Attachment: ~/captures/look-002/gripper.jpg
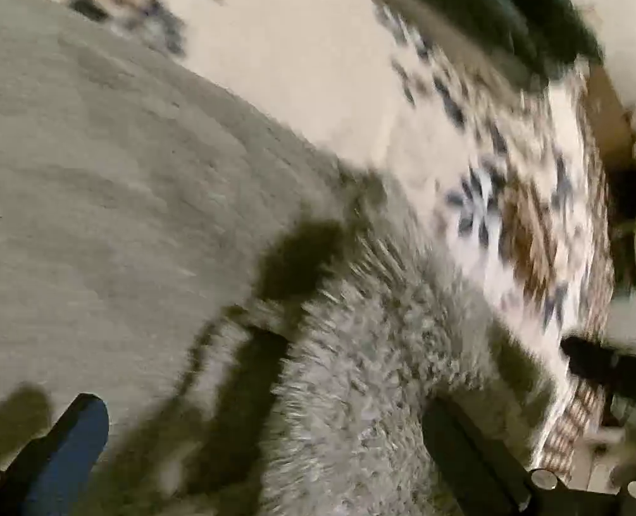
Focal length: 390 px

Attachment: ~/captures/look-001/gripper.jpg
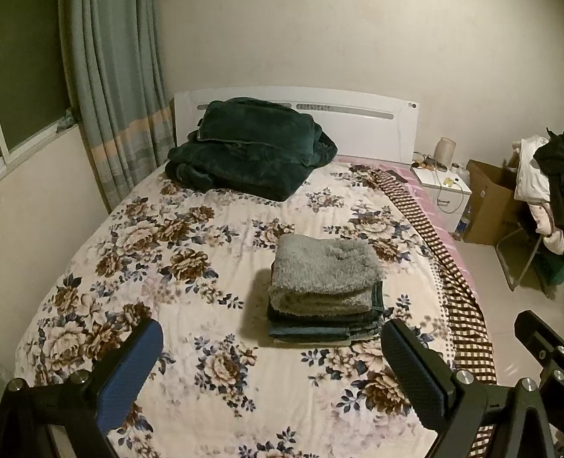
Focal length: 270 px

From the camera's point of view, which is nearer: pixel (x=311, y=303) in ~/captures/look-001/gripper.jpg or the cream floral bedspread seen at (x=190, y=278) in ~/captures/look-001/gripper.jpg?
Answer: pixel (x=311, y=303) in ~/captures/look-001/gripper.jpg
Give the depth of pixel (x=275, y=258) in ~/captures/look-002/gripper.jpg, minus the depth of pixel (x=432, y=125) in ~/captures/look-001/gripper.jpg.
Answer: -158.4 centimeters
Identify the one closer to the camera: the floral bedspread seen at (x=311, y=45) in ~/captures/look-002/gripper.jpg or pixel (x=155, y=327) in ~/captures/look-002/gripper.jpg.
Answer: pixel (x=155, y=327) in ~/captures/look-002/gripper.jpg
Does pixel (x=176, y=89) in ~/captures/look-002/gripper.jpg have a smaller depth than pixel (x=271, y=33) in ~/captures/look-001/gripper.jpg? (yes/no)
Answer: yes
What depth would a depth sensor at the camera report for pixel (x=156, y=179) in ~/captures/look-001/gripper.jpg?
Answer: approximately 153.9 centimeters
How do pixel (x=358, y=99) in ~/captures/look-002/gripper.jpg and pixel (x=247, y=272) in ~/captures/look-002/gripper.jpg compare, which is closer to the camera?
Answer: pixel (x=247, y=272) in ~/captures/look-002/gripper.jpg
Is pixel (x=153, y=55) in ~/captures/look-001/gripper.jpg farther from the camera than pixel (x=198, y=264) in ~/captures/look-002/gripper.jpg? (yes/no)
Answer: yes
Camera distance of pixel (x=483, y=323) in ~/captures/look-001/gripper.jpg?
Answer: approximately 74.5 centimeters
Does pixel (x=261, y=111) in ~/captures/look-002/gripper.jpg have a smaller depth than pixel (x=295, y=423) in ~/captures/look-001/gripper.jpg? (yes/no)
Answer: yes
